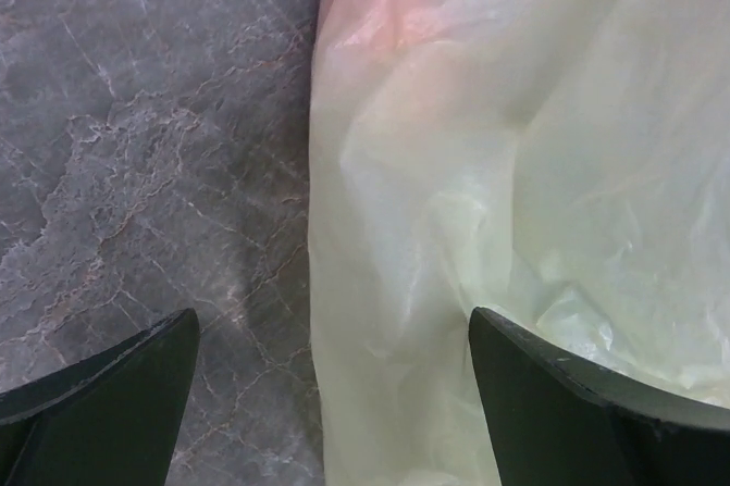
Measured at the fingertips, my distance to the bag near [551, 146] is 9.7 centimeters.
